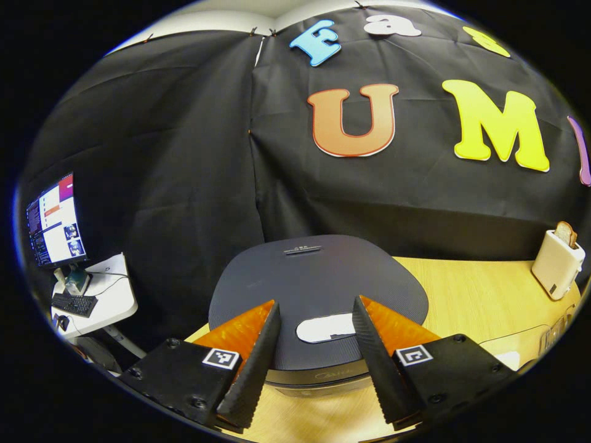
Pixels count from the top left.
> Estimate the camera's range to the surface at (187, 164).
Estimated at 645 millimetres.
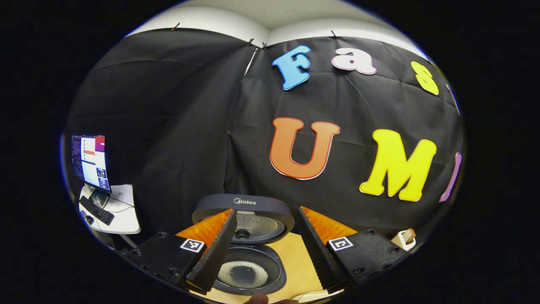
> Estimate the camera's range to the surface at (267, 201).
Estimated at 212 millimetres.
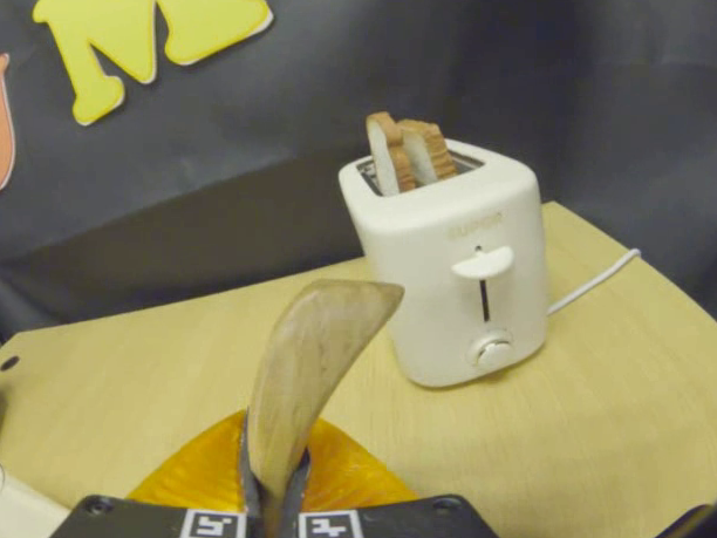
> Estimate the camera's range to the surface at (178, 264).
Estimated at 566 millimetres.
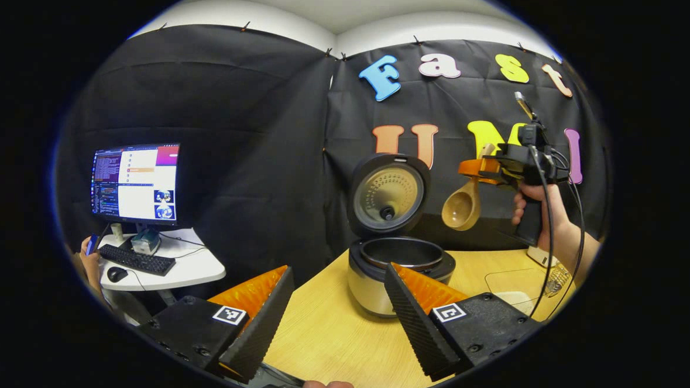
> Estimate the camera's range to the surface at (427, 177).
Estimated at 428 millimetres.
